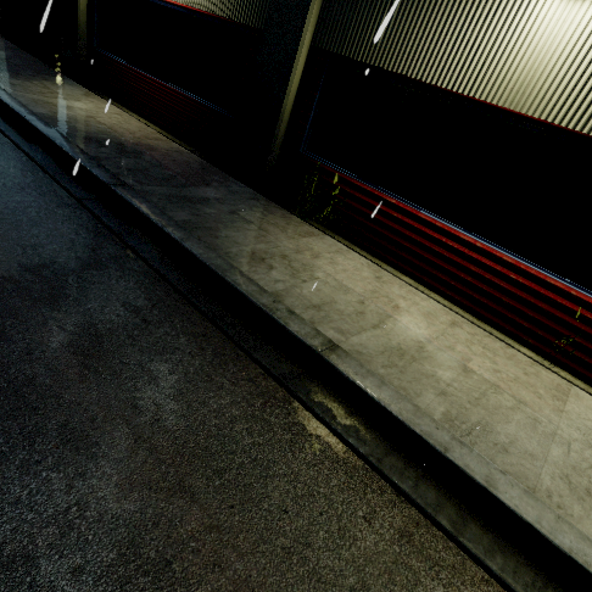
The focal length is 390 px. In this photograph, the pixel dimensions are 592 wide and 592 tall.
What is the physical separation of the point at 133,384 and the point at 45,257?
2082 mm

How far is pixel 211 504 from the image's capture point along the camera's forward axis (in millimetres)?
2391

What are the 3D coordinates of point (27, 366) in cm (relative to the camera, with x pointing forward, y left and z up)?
(282, 207, -55)

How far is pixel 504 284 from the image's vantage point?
19.1 feet

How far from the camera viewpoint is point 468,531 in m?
2.81

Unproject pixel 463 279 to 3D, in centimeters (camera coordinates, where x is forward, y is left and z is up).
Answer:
(616, -252, 21)

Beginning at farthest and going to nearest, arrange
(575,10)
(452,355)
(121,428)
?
1. (575,10)
2. (452,355)
3. (121,428)

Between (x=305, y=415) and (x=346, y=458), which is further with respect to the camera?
(x=305, y=415)

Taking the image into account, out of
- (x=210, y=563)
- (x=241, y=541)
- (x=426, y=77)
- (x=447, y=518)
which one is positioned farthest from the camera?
(x=426, y=77)

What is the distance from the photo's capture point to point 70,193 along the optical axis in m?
5.54

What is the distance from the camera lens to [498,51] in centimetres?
545

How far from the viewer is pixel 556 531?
2.81 m

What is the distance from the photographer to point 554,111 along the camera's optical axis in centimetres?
519

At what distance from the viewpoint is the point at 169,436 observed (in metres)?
2.72

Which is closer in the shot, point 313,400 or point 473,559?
point 473,559

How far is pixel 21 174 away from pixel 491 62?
6.65m

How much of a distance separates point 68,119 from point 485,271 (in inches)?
320

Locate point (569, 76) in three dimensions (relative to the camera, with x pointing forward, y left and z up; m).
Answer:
(5.06, -3.19, 2.54)

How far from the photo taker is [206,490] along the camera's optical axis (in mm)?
2465

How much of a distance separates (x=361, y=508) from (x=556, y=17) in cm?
586

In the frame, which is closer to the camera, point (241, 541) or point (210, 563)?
point (210, 563)

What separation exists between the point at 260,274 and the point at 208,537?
3.09 m

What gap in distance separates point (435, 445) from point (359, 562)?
117 cm
